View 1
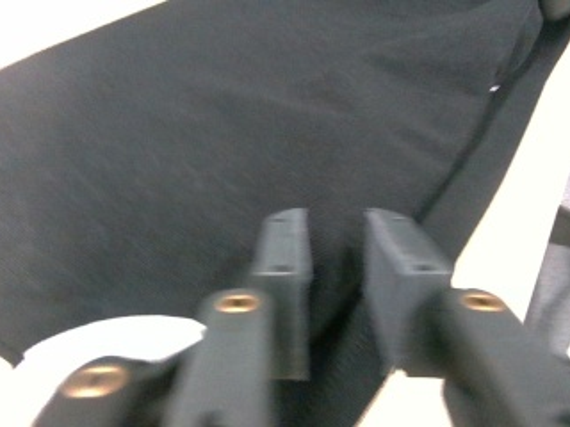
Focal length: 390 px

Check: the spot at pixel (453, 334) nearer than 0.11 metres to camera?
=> Yes
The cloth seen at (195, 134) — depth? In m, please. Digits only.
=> 0.177
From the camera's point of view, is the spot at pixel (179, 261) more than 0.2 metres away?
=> No
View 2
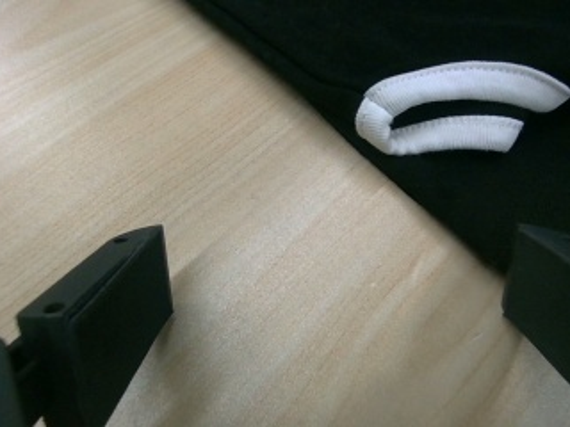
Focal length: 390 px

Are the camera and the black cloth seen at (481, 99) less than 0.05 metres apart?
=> No
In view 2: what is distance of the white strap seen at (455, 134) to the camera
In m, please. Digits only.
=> 0.102
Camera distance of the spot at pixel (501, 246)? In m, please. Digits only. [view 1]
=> 0.141
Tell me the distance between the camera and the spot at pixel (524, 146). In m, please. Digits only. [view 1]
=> 0.175
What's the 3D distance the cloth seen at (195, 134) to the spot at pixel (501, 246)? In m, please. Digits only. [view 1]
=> 0.136
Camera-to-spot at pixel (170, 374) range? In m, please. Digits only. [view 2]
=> 0.100
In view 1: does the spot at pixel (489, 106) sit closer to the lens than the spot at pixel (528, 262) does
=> No
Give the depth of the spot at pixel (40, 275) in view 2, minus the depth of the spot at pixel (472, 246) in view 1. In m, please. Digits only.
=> -0.026
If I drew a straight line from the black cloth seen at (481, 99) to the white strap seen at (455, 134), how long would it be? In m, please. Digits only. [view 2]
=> 0.011
